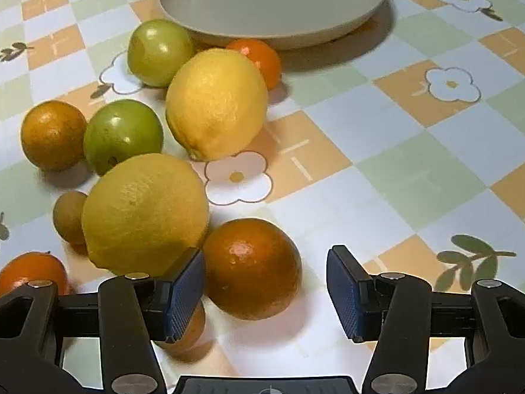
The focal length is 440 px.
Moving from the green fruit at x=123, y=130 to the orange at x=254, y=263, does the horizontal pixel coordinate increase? yes
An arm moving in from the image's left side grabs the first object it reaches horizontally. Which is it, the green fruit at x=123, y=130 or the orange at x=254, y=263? the green fruit
